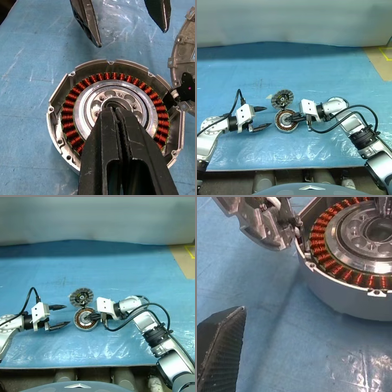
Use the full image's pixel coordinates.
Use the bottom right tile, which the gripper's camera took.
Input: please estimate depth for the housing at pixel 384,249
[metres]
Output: Its depth is about 0.140 metres.
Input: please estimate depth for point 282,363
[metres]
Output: Its depth is about 0.136 metres.
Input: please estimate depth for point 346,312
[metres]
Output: Its depth is about 0.140 metres.
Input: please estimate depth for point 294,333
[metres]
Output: Its depth is about 0.145 metres.
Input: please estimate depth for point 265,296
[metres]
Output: Its depth is about 0.163 metres.
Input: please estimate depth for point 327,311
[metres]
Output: Its depth is about 0.151 metres.
